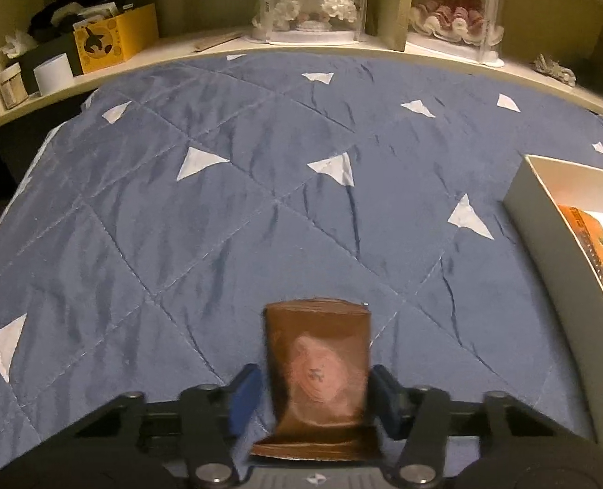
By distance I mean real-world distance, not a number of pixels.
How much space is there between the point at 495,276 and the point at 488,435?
155 millimetres

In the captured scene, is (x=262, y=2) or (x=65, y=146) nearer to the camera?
(x=65, y=146)

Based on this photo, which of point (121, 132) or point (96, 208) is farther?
point (121, 132)

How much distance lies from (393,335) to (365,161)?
5.53 inches

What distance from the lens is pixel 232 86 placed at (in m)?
0.331

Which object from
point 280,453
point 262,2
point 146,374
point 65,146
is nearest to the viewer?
point 280,453

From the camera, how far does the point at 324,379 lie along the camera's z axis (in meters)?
0.129

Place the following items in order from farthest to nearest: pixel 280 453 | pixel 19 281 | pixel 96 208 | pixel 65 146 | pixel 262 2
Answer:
pixel 262 2 > pixel 65 146 > pixel 96 208 > pixel 19 281 > pixel 280 453

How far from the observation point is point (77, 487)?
0.043m

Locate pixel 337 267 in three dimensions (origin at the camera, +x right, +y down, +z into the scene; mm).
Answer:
(21, 13, 197)

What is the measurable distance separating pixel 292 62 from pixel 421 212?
0.877ft

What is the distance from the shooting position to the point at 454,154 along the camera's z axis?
10.97 inches

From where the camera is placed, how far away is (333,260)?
19.9 centimetres

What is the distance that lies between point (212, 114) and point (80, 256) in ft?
0.569

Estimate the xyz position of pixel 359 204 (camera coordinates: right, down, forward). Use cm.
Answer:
(3.9, -2.7, 22.8)

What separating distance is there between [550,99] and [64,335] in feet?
2.124

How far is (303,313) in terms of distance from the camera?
0.151 m

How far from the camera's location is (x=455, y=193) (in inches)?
9.69

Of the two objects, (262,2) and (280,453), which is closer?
(280,453)

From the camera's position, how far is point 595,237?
191mm

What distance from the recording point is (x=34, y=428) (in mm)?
116

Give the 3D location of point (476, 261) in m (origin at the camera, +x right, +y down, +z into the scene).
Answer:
(0.115, 0.008, 0.207)

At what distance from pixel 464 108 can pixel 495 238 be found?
0.200 meters
